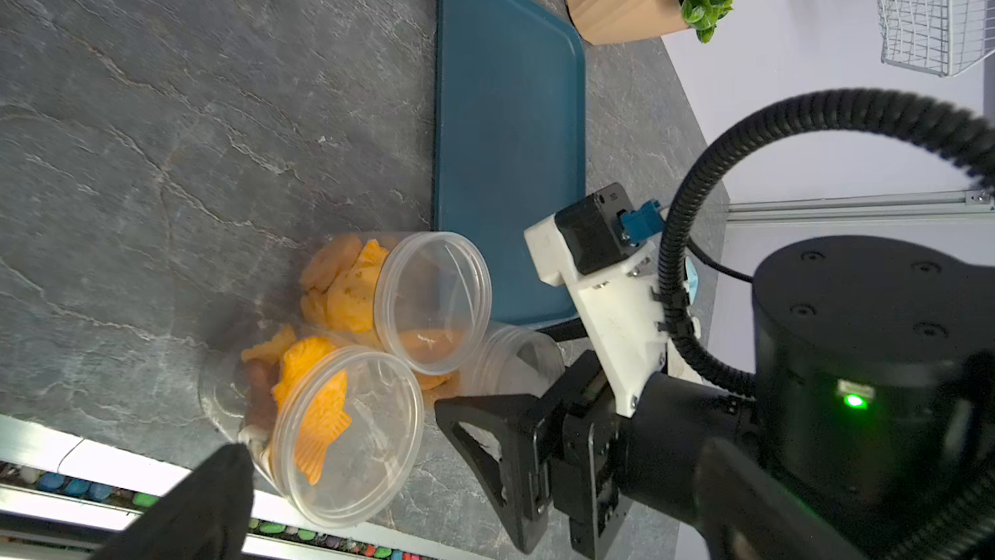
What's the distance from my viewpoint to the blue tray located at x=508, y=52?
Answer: 43cm
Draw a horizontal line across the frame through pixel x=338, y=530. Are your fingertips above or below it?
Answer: Above
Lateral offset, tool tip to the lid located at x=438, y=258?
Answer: Left 1cm
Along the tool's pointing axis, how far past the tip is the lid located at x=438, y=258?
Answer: 12cm
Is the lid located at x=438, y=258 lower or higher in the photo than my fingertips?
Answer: Higher
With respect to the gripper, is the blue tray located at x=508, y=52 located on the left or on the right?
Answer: Right
